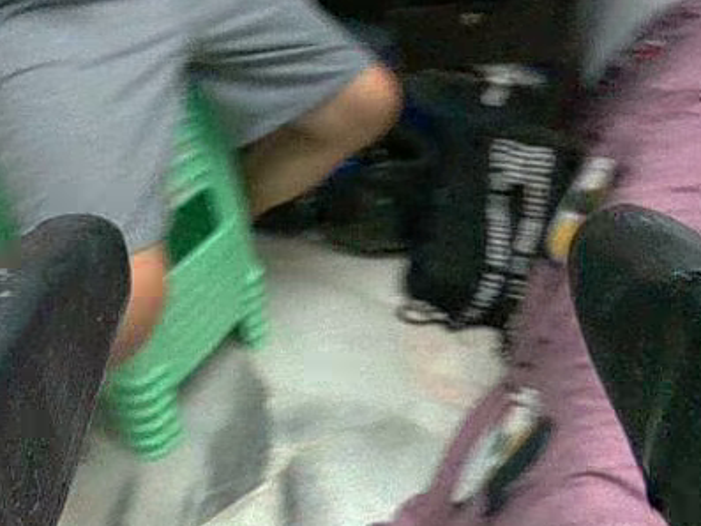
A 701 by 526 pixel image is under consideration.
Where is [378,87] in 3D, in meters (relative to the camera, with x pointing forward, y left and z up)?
(0.945, -0.036, 0.232)

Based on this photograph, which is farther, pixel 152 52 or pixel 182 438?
pixel 182 438

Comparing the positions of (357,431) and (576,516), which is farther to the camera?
(357,431)

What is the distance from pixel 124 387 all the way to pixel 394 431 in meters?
0.38

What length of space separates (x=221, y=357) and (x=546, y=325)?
52.3 cm

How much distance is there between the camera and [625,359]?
0.09 metres

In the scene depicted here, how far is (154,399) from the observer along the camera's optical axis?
0.99 m

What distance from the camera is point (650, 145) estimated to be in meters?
0.95

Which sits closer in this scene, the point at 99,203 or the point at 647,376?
the point at 647,376

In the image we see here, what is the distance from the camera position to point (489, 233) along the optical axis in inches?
47.28

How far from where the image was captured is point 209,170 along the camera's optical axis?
0.99 metres

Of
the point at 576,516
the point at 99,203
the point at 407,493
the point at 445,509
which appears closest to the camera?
the point at 576,516

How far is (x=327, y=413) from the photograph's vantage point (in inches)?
42.20

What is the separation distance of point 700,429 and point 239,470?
3.229ft

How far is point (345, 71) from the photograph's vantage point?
929mm

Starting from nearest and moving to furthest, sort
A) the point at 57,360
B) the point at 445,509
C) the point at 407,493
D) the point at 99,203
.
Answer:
the point at 57,360, the point at 99,203, the point at 445,509, the point at 407,493

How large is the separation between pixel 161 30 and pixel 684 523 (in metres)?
0.83

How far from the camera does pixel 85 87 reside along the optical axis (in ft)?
2.36

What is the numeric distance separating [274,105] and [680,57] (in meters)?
0.65

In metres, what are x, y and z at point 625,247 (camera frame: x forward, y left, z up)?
(0.090, -0.034, 0.002)

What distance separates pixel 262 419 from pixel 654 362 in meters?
1.02

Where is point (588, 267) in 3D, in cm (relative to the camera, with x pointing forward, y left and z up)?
(9.9, -3.2, -0.1)

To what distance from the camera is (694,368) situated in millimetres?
76
